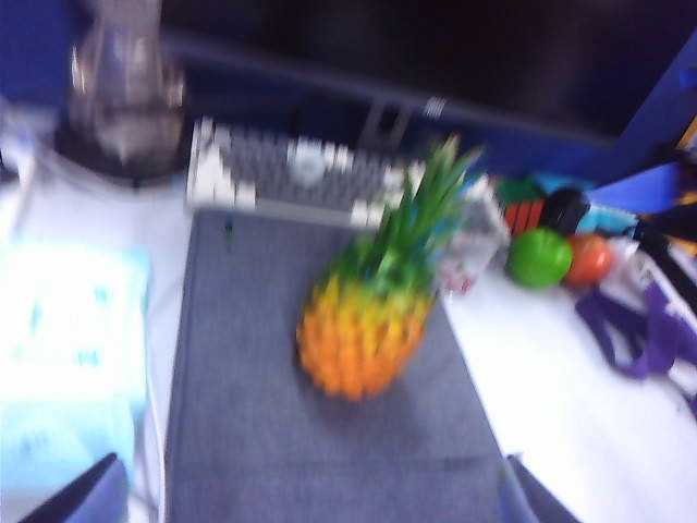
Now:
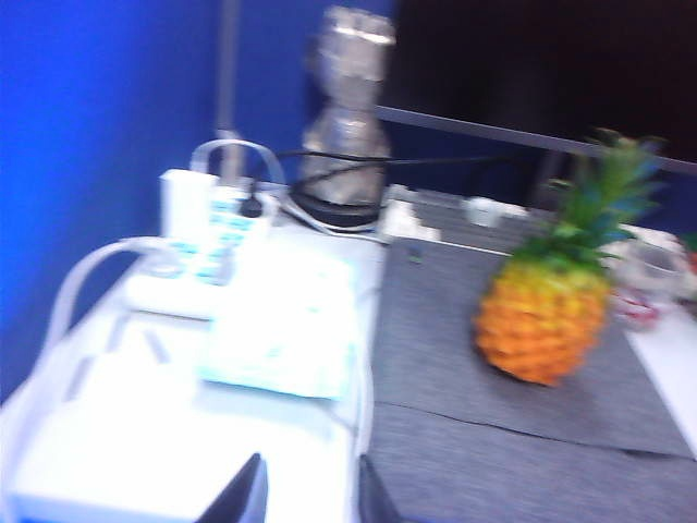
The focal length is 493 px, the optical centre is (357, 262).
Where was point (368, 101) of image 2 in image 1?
[151, 27]
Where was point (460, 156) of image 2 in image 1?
[279, 91]
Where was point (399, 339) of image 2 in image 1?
[208, 364]
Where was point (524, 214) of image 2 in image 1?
[352, 168]
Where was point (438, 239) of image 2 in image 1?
[257, 203]
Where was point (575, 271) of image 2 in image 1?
[396, 295]
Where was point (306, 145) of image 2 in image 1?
[75, 77]
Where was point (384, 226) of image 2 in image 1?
[187, 186]
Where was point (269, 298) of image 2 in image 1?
[20, 348]
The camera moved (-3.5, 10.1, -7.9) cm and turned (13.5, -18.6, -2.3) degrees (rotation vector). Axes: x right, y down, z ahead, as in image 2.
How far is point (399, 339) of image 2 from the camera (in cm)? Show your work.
Same point in image 1: (208, 364)
Lens distortion: small
With the camera's turn undone = (208, 364) rotated by (-13.5, 18.6, 2.3) degrees = (362, 483)
Parallax in y = 483 - 339 = 144 px
Pixels from centre = 483 - 262 = 221 px
Depth = (focal length × move down - pixels from centre × move ahead) / parallax = (493 × 10.1 - 221 × (-7.9)) / 144 = (4979.3 - (-1745.9)) / 144 = 6725.2 / 144 = 46.7 cm
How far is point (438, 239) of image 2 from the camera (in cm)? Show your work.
Same point in image 1: (257, 203)
Lens distortion: small
With the camera's turn undone = (257, 203) rotated by (-13.5, 18.6, 2.3) degrees = (419, 320)
Parallax in y = 320 - 239 = 81 px
Pixels from centre = 320 - 262 = 58 px
Depth = (focal length × move down - pixels from centre × move ahead) / parallax = (493 × 10.1 - 58 × (-7.9)) / 81 = (4979.3 - (-458.2)) / 81 = 5437.5 / 81 = 67.1 cm
